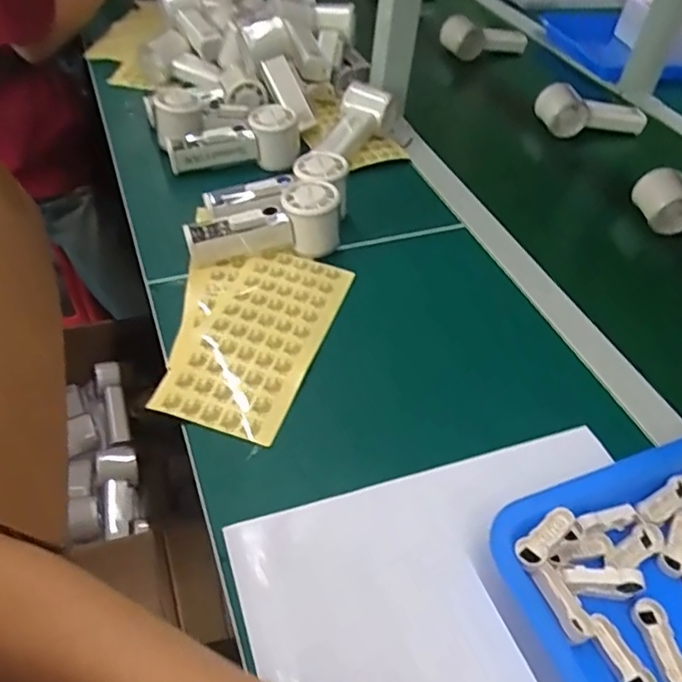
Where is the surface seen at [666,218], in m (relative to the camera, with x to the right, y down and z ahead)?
(0.373, -0.141, 0.691)

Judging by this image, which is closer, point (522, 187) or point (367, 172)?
point (367, 172)

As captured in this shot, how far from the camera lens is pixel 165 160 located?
0.760m

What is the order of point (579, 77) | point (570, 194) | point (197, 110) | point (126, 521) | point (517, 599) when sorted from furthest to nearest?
1. point (579, 77)
2. point (570, 194)
3. point (126, 521)
4. point (197, 110)
5. point (517, 599)

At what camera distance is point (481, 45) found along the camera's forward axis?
108.0cm

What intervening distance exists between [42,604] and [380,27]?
30.06 inches

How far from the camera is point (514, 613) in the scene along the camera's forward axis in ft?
1.242

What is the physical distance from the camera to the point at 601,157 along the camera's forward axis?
3.005ft

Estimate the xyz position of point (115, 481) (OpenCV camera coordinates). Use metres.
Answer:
(-0.319, 0.198, 0.850)

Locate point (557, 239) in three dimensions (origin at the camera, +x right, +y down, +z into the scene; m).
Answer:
(0.351, -0.164, 0.974)

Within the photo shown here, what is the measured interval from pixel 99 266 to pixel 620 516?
1.002m

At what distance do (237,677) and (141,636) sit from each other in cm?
4.6

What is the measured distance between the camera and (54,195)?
1.099 m

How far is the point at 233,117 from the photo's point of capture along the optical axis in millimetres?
756

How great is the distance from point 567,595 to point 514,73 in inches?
39.56

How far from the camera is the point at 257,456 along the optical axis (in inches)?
17.79

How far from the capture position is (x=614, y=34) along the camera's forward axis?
1.234m

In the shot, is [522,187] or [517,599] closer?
[517,599]

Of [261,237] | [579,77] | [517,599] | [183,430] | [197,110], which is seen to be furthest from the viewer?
[579,77]

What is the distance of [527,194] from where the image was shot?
0.962 meters

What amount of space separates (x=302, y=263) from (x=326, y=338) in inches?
4.25

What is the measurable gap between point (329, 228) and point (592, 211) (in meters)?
0.541

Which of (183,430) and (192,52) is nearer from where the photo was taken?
(183,430)
